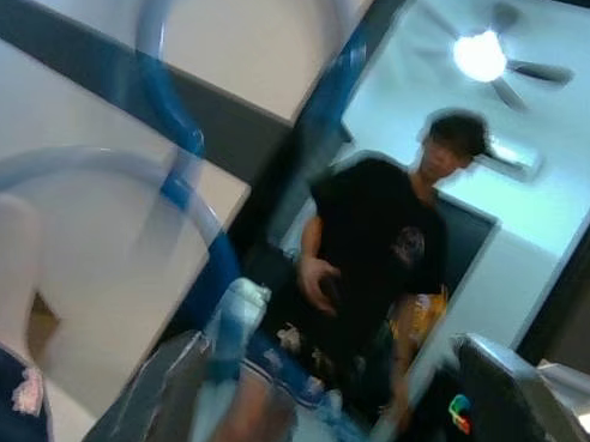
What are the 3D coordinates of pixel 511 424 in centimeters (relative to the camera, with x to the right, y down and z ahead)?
(3.8, 3.5, 8.5)

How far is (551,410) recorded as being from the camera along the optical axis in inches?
3.12

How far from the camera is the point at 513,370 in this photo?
90mm

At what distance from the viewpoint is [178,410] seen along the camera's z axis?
87 millimetres

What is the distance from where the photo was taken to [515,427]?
3.30 inches

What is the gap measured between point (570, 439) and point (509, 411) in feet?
0.044

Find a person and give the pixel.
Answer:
(383, 265)

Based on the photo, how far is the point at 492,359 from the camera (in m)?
0.097

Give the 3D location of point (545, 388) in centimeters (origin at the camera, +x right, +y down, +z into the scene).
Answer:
(4.3, 2.9, 8.4)

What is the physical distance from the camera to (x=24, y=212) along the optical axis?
90.8 centimetres

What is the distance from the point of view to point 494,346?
0.334ft

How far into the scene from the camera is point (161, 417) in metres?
0.079
